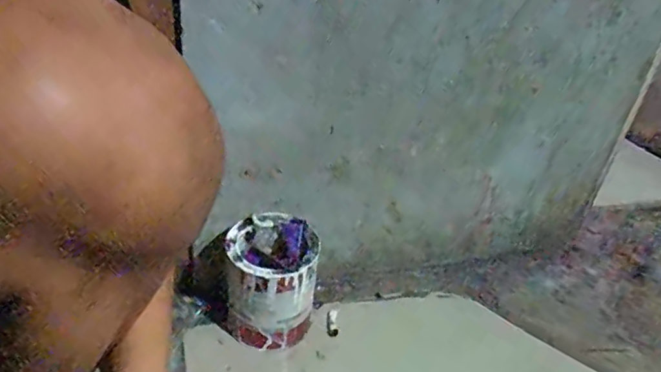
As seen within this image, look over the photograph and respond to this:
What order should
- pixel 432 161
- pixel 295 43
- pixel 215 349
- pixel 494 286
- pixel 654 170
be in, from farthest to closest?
1. pixel 654 170
2. pixel 494 286
3. pixel 432 161
4. pixel 215 349
5. pixel 295 43

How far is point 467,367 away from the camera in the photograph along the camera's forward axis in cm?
71.6

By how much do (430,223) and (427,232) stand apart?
0.014m

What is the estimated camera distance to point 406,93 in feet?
2.039

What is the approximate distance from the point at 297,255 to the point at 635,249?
656 millimetres

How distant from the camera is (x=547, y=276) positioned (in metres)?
0.791

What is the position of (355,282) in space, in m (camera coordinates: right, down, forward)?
(0.036, 0.142, 0.745)

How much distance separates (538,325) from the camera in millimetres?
727

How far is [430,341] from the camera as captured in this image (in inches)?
29.06

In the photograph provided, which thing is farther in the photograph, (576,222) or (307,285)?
(576,222)

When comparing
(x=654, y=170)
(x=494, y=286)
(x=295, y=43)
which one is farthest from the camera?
(x=654, y=170)

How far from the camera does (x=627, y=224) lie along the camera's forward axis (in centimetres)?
91.5

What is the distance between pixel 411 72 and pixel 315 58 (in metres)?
0.121

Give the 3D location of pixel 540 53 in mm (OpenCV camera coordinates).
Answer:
(271, -170, 654)

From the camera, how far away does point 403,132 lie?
650 mm

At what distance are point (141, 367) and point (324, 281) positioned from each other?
455 millimetres

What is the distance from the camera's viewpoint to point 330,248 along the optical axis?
0.718 m

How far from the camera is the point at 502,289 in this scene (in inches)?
30.12

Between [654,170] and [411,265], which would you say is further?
[654,170]

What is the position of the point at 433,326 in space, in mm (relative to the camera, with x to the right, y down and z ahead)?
(151, 206, 744)

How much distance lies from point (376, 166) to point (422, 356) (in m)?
0.291

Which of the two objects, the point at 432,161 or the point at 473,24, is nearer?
the point at 473,24

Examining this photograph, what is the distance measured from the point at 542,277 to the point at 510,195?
0.468 feet
